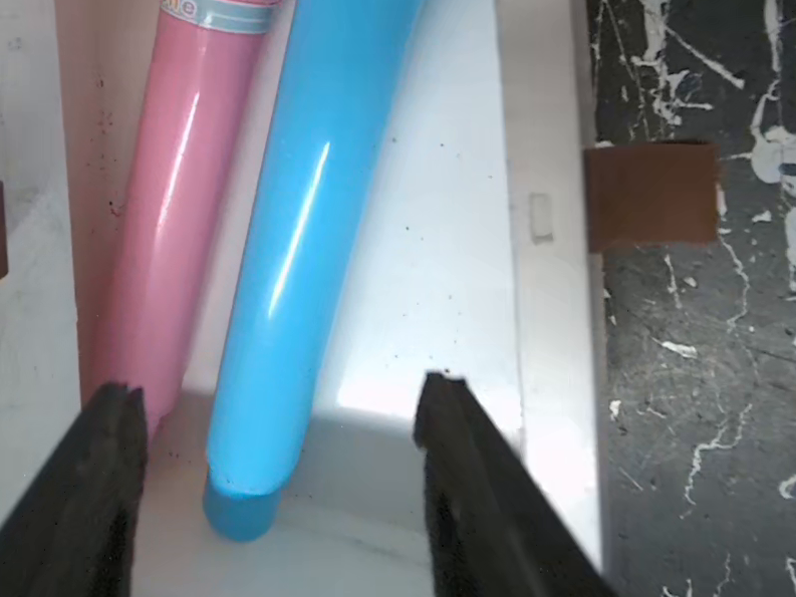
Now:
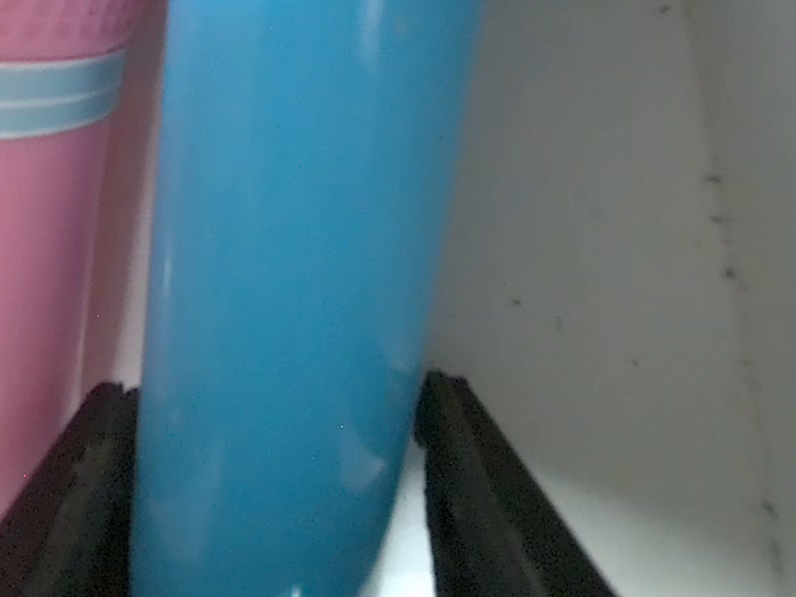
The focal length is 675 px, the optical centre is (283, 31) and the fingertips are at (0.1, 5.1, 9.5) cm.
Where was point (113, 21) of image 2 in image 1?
out of view
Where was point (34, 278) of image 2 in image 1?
[230, 95]
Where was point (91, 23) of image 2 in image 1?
out of view
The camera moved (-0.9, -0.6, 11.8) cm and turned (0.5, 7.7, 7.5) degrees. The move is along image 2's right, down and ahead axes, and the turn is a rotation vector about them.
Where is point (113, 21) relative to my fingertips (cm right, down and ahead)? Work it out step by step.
Match in image 1: out of view, so can't triangulate
Depth ≈ 9.1 cm
Right of the camera = (x - centre x) × depth / focal length = (113 - 283) × 9.1 / 675 = -2.3 cm
Down from the camera = (y - centre y) × depth / focal length = (21 - 31) × 9.1 / 675 = -0.1 cm
From the fingertips = (right, down, depth) - fingertips = (-2.3, -0.1, 9.1) - (0.1, 5.1, 9.5) = (-2.4, -5.2, -0.4) cm
Between the fingers? no
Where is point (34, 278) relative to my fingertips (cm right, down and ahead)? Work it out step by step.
Match in image 1: (230, 95)
Lens distortion: small
Corrected for the turn = (230, 95) rotated by (-0.5, -7.7, -7.5) degrees = (147, 115)
Parallax in y = 115 - 278 = -163 px
Pixels from centre = 115 - 31 = 84 px
Depth = (focal length × move down - pixels from centre × move ahead) / parallax = (675 × (-0.6) - 84 × 11.8) / (-163) = (-405 - 991.2) / (-163) = -1396.2 / (-163) = 8.6 cm
Right of the camera ≈ -3.2 cm
Down from the camera ≈ 2.9 cm
From the fingertips = (right, down, depth) - fingertips = (-3.2, 2.9, 8.6) - (0.1, 5.1, 9.5) = (-3.3, -2.2, -0.9) cm
Between the fingers? no
